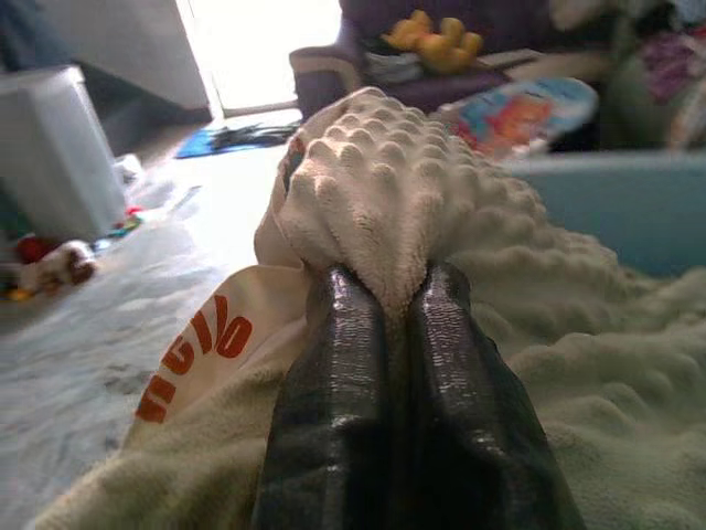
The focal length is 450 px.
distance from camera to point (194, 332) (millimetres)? 139 mm.
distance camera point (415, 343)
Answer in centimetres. 7.0 cm.
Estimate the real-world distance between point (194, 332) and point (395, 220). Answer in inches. 3.0 in.
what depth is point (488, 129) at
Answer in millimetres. 1285 mm.
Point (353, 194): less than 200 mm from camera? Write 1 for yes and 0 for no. 1
